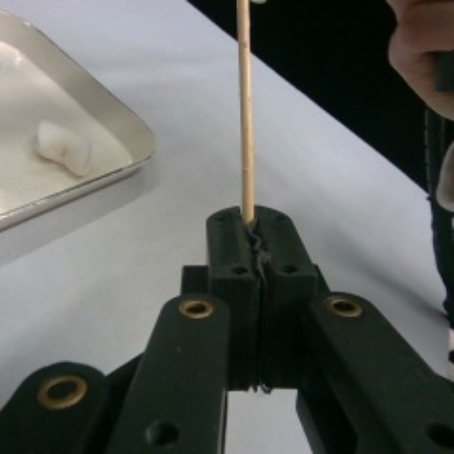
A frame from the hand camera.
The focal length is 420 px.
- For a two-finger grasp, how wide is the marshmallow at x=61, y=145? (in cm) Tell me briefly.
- The real-world width of the marshmallow at x=61, y=145 is close to 3.2 centimeters.
